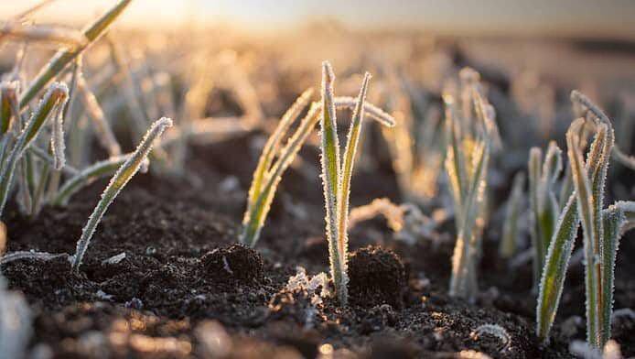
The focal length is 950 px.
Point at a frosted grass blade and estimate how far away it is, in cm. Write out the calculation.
Location: (118, 187)
Edge pixels: (72, 267), (164, 117)
Apparent size = √((164 − 72)² + (267 − 117)²) = 176 px
Real size ≈ 6.1 cm
Distance = focal length × real size / apparent size = 950 × 6.1 / 176 = 32.9 cm
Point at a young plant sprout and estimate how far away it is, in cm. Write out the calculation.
Location: (339, 177)
Edge pixels: (329, 63), (340, 303)
Apparent size = √((340 − 329)² + (303 − 63)²) = 240 px
Real size ≈ 8.5 cm
Distance = focal length × real size / apparent size = 950 × 8.5 / 240 = 33.6 cm
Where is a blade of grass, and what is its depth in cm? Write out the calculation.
Location: (347, 190)
Edge pixels: (339, 301), (367, 72)
Apparent size = √((367 − 339)² + (301 − 72)²) = 231 px
Real size ≈ 8.1 cm
Distance = focal length × real size / apparent size = 950 × 8.1 / 231 = 33.3 cm
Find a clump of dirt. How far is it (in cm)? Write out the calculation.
Location: (232, 264)
Edge pixels: (200, 263), (262, 266)
Apparent size = √((262 − 200)² + (266 − 263)²) = 62 px
Real size ≈ 2.2 cm
Distance = focal length × real size / apparent size = 950 × 2.2 / 62 = 33.7 cm
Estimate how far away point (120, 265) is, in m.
0.34
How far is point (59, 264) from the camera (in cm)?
32.1
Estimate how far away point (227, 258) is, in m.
0.34
